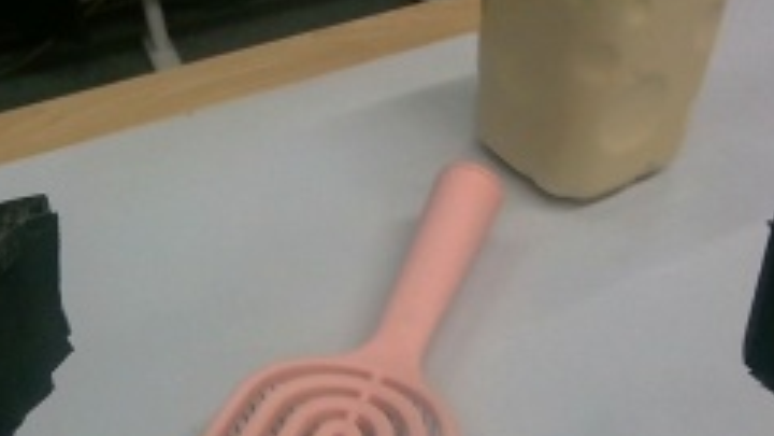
A grasp on the pink handle requires a jaw opening of about 2.1 cm.
The direct distance between the square cream ceramic cup located at (x=578, y=101) and the pink handle located at (x=459, y=208) works out to 6.8 cm.
From the look of it, the pink handle is 28.3 cm from the camera.
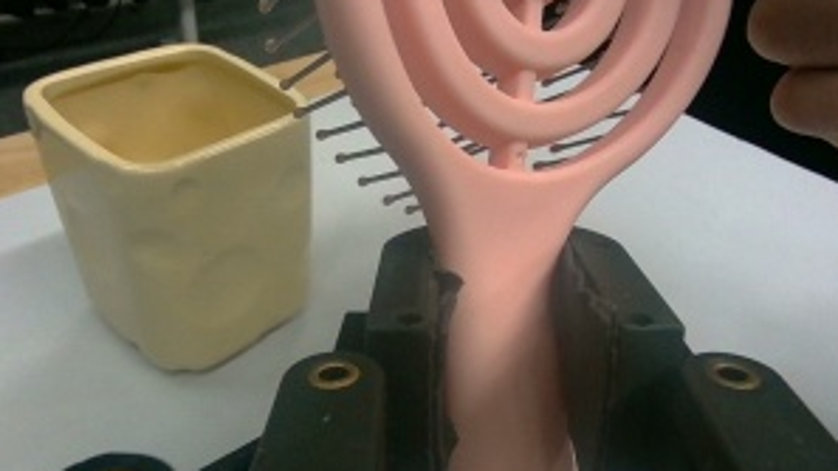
A grasp on the square cream ceramic cup requires a jaw opening of about 10.1 cm.
From the look of it, the square cream ceramic cup is 27.6 cm from the camera.
